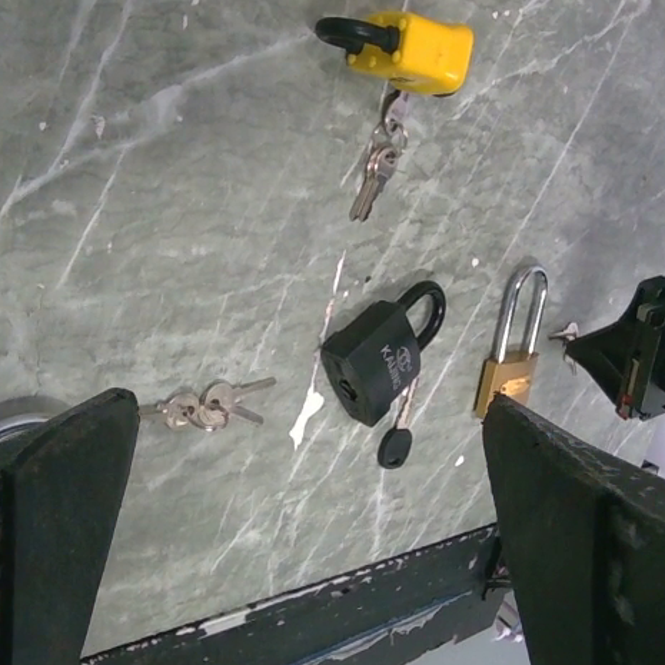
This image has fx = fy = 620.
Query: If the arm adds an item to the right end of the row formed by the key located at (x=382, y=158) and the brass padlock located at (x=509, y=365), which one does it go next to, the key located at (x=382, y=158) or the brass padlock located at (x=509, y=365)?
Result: the brass padlock
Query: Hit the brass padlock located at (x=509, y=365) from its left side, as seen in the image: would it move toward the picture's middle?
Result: no
